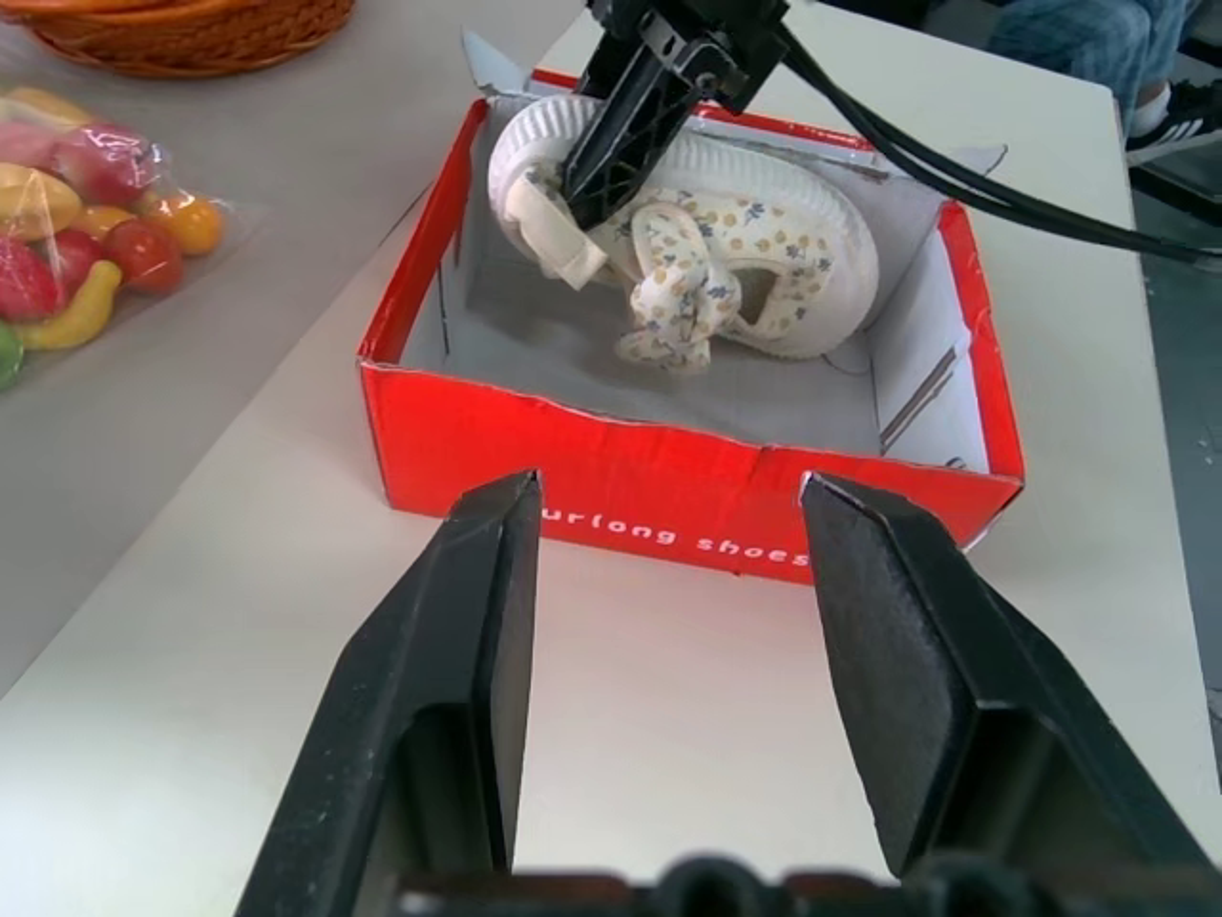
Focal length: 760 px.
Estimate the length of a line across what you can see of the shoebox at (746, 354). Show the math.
True size ≈ 20.0 cm
Edges: (402, 263), (1014, 425)
Size in pixels = √((1014 − 402)² + (425 − 263)²) = 633 px
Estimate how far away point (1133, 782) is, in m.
0.063
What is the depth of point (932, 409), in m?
0.277
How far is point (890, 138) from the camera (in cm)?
25.4
